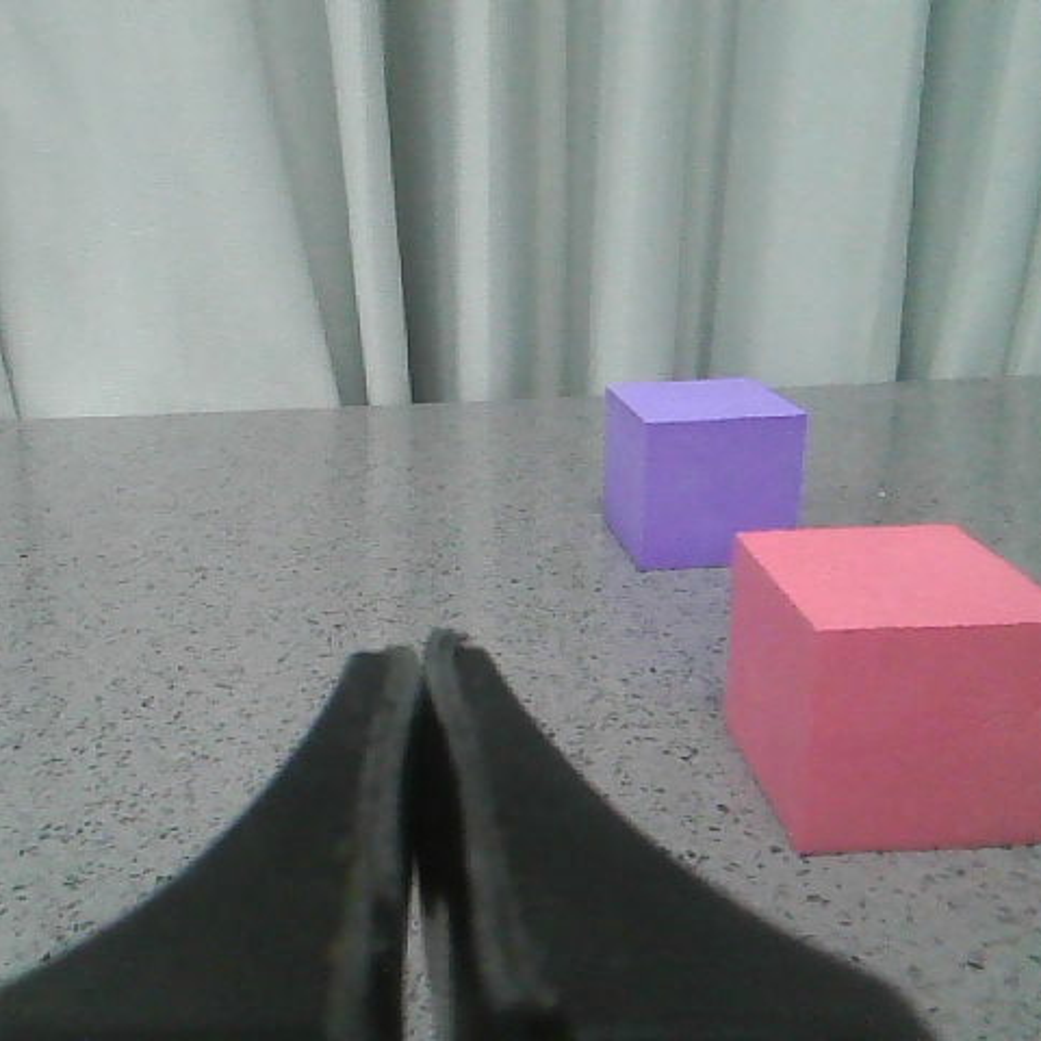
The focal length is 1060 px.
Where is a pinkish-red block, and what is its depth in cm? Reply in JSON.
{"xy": [903, 671], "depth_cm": 23.6}
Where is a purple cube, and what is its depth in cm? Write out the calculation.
Location: (705, 454)
Endpoints: (606, 474), (801, 474)
Span in pixels = 801 − 606 = 195 px
Physical span ≈ 7.8 cm
Distance = focal length × physical span ÷ span in pixels = 1060 × 7.8 ÷ 195 = 42.4 cm
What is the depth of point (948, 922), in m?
0.228
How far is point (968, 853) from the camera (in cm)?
24.9
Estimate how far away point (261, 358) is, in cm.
64.9
